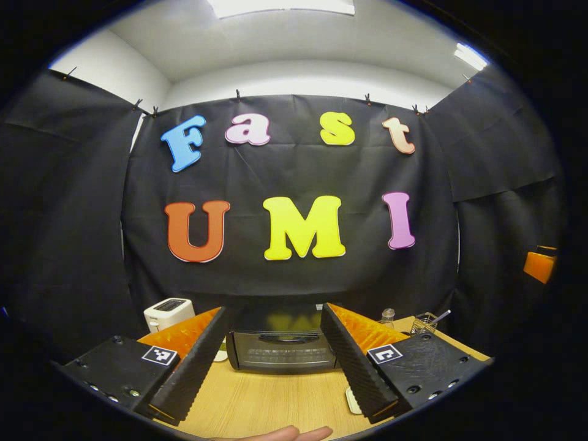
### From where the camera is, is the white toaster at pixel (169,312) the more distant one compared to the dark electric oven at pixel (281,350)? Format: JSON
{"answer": true}

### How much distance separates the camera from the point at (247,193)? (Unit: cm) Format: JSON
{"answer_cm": 80.0}

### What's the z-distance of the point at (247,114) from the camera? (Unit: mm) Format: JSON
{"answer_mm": 828}

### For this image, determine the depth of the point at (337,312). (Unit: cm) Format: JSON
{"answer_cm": 12.5}

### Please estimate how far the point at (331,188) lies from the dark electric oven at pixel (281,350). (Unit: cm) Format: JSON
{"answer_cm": 71.0}

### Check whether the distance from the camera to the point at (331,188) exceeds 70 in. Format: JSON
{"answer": false}

